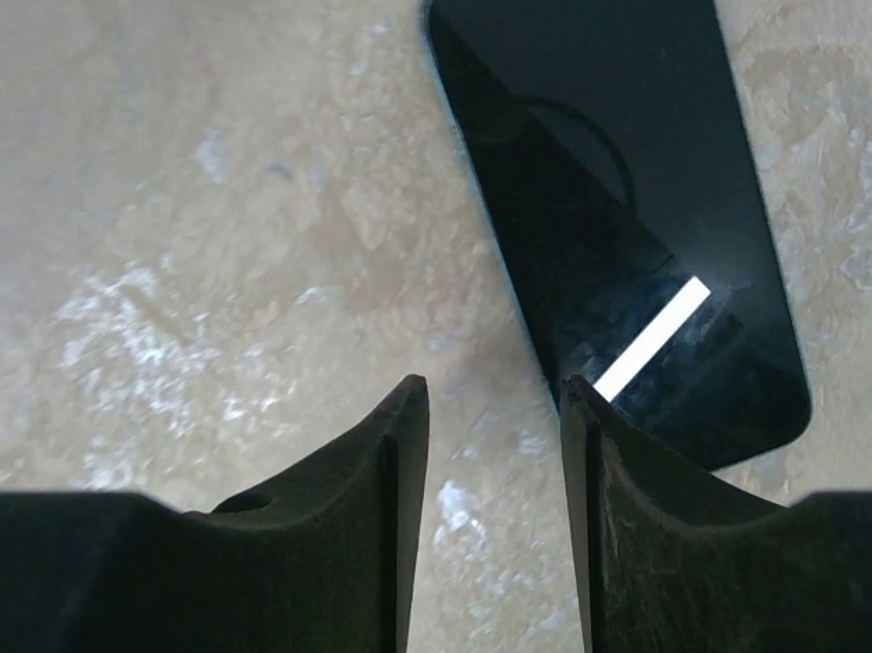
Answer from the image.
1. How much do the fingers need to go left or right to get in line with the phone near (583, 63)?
2.2cm to the right
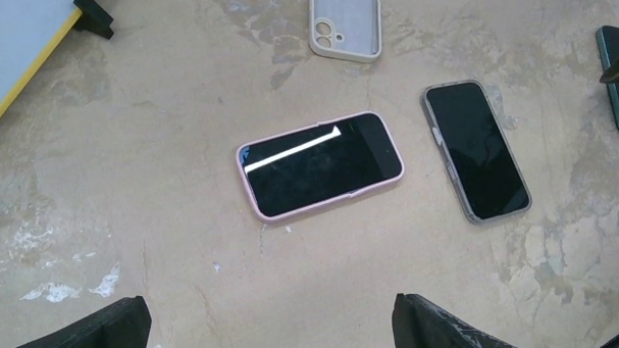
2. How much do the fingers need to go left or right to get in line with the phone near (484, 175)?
19.8cm to the right
